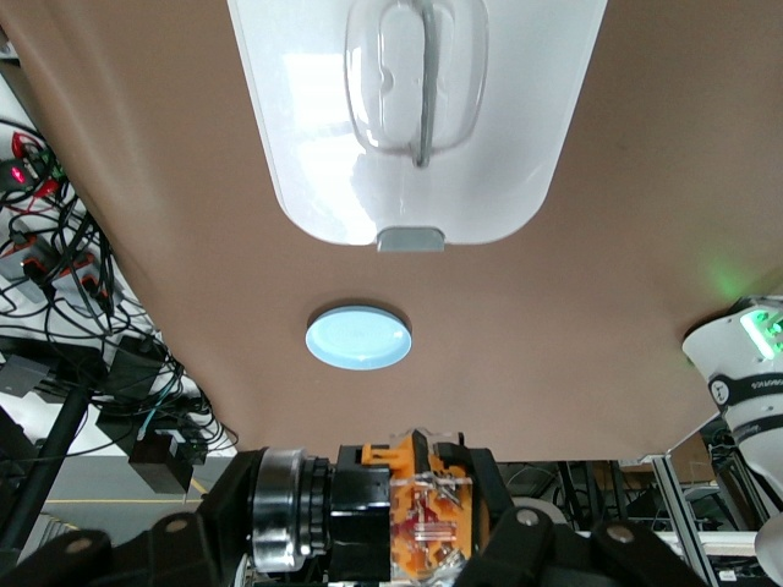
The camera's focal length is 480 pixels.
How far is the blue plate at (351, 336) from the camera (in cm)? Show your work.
Physical size ~ 18.6 cm
Edges: (306, 338), (410, 338)
Size in pixels = 410 - 306 = 104 px
Distance = focal length * physical size / size in pixels = 480 * 18.6 / 104 = 85.8 cm
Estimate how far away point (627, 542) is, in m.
0.10
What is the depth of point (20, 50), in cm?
46.7
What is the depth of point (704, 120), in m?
0.53
